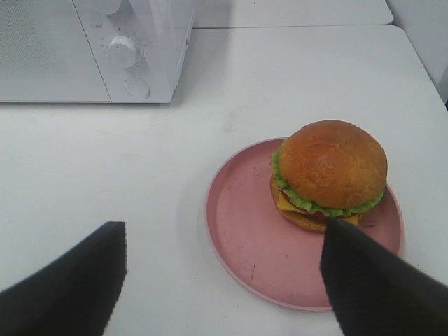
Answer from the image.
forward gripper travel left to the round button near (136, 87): 41.3 centimetres.
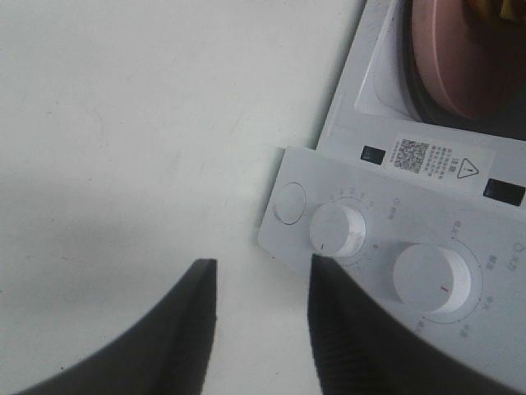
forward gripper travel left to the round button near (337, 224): 15.5 centimetres.
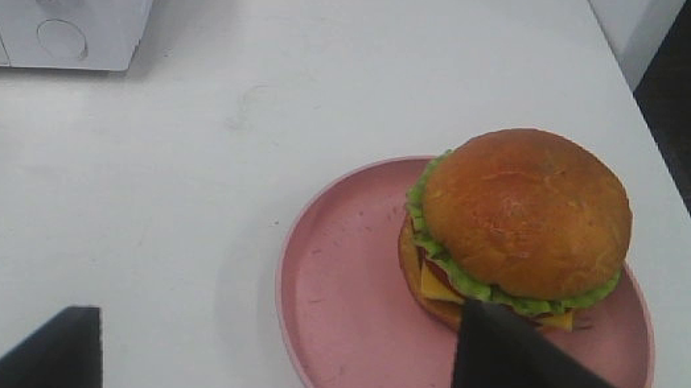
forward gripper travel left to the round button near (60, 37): 40.7 centimetres.
